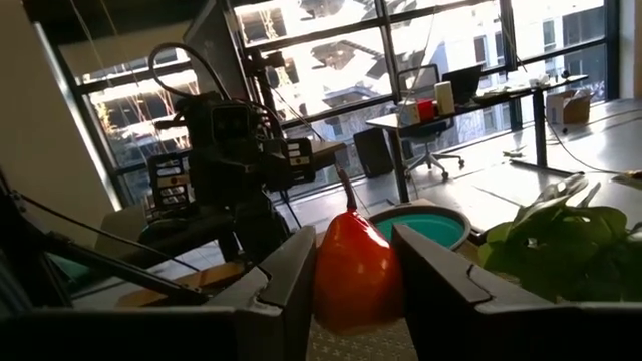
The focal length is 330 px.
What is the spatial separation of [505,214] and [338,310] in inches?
104.78

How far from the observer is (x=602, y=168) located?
258.9 cm

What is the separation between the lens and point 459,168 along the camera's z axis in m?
3.42

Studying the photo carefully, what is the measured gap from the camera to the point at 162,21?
297.2 cm

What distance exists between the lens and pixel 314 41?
346.5 cm

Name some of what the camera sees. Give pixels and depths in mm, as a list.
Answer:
- red-orange pear-shaped fruit (353, 276): 88 mm

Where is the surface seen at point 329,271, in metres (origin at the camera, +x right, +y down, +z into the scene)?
(0.000, 0.025, 0.091)

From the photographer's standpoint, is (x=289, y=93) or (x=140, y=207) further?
(x=289, y=93)

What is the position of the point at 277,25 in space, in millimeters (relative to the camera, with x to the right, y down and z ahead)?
(-532, -1617, 3374)

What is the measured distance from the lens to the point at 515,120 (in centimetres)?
382.2

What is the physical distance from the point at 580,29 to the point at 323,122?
3.31 meters

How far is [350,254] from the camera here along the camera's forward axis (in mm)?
92

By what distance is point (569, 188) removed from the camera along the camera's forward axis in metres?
0.25

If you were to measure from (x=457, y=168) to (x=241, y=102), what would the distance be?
3.37m

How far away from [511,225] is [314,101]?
349.5 centimetres

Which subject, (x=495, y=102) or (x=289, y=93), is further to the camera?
(x=289, y=93)

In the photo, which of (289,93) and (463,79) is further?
(289,93)

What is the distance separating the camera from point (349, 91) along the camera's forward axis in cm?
363.6
